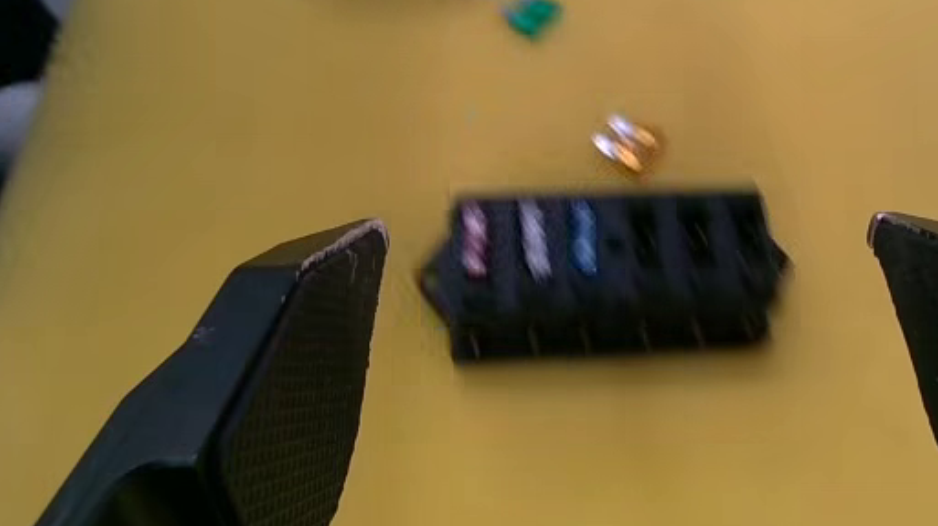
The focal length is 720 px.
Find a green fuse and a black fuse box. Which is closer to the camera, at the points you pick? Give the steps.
Green fuse: pixel (532, 11), depth ~ 26.1 cm
Black fuse box: pixel (682, 273), depth ~ 18.8 cm
Depths: 18.8 < 26.1
Closer: black fuse box
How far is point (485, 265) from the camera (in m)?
0.187
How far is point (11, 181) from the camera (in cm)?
22.3
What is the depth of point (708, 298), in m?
0.186
